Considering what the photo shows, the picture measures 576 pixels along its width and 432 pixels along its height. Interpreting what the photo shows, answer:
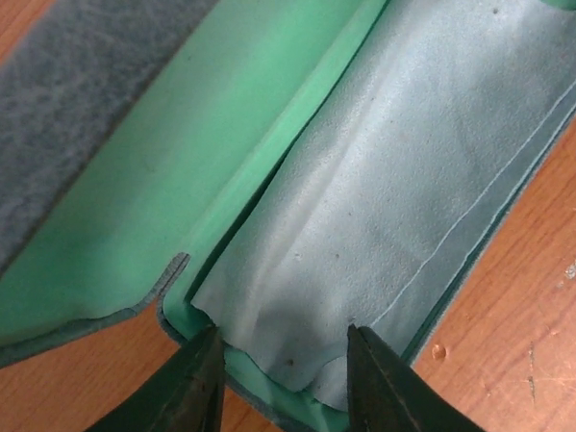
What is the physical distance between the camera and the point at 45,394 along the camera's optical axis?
11.8 centimetres

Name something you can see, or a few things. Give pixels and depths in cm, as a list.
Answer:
- pale blue cloth (397, 173): 10.8 cm

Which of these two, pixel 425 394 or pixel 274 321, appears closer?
pixel 425 394

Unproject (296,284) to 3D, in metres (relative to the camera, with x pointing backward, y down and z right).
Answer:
(-0.104, 0.019, 0.002)

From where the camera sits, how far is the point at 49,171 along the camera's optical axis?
0.040 meters

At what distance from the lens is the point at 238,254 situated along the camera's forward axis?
0.101 metres

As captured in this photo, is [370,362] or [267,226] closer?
[370,362]

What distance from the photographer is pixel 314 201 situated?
0.106 m

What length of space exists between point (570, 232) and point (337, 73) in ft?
0.278

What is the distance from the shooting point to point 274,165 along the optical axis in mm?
106

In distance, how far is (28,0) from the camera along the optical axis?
0.140 meters

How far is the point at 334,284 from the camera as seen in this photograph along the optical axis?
105 mm

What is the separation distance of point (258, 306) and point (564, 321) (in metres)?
0.089

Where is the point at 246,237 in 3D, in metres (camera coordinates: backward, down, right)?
(-0.102, 0.006, -0.011)

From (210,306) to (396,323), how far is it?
52 millimetres

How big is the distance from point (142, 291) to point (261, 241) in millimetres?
32

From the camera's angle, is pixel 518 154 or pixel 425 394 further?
pixel 518 154

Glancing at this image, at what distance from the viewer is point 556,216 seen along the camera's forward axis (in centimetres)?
11.5
